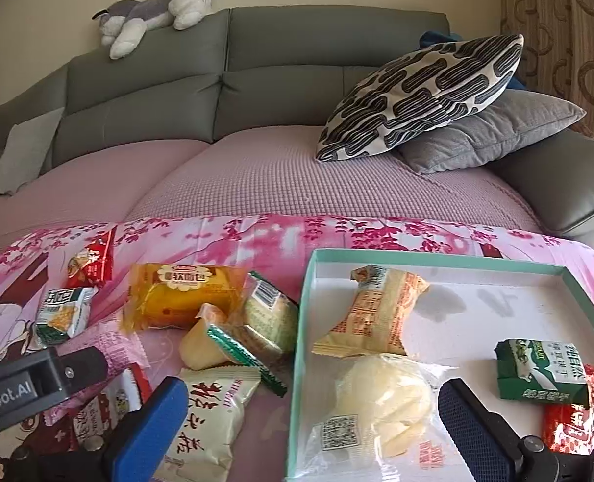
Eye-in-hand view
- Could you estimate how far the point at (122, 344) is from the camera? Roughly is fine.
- 179 mm
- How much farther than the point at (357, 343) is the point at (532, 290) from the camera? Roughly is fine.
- 71 mm
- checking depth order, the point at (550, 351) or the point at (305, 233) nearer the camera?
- the point at (550, 351)
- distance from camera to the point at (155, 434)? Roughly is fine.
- 73 mm
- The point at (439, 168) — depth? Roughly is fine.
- 470 mm
